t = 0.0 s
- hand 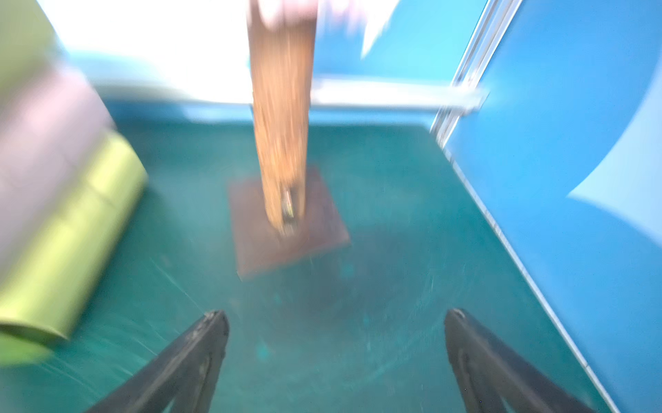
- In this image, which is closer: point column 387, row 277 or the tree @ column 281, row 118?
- the tree @ column 281, row 118
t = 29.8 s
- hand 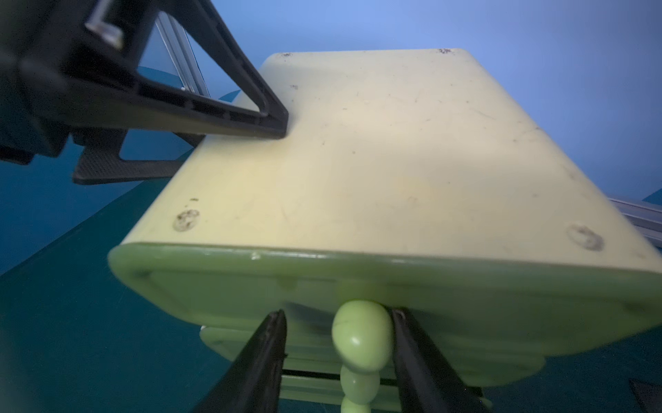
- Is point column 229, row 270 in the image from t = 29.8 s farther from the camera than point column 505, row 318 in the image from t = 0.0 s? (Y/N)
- N
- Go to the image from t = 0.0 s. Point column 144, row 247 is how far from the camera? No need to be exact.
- 28 cm
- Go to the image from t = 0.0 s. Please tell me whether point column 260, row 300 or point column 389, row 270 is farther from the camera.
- point column 389, row 270
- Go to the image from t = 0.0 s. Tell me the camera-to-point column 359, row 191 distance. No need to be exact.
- 38 cm
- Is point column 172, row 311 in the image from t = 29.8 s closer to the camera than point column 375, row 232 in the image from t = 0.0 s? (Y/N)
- Y
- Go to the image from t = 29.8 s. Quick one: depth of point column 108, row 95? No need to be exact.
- 7 cm
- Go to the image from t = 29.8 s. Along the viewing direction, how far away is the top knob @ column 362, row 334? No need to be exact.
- 8 cm
